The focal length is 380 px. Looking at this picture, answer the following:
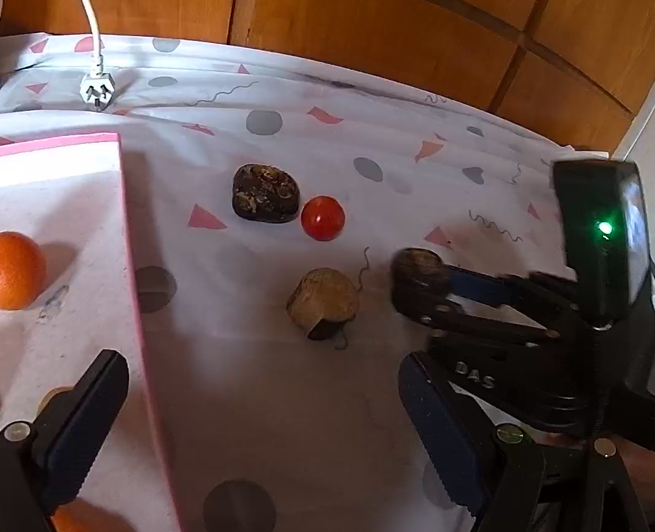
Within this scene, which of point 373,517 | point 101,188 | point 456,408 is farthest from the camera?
point 101,188

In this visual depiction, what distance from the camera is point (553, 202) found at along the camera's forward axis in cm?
41.7

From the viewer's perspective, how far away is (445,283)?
0.23 meters

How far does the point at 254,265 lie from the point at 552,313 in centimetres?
17.7

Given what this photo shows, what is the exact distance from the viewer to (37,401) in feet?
0.39

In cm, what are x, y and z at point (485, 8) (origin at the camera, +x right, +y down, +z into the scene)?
(22.2, -32.1, 37.2)

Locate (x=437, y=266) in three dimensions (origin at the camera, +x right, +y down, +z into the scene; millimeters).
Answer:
(71, 1, 235)

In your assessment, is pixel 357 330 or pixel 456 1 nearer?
pixel 357 330

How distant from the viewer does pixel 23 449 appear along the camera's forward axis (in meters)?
0.05

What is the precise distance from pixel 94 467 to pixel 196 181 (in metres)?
0.19

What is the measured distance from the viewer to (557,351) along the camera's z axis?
13.6cm

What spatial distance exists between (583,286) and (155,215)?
22.1cm

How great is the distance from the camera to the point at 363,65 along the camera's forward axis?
0.42 meters

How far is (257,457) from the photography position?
0.475 feet

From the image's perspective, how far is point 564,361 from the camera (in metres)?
0.13

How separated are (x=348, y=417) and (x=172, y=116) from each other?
0.25 meters

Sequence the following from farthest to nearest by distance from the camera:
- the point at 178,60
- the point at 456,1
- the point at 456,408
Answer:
1. the point at 456,1
2. the point at 178,60
3. the point at 456,408

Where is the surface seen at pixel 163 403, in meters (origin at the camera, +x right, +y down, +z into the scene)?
(-0.069, 0.061, 0.143)

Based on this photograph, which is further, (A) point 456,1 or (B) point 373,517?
(A) point 456,1

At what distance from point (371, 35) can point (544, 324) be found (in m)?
0.38

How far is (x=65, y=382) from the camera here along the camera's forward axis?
0.423 ft

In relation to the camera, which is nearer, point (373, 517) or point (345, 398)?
point (373, 517)

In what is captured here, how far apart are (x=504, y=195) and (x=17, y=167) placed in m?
0.45
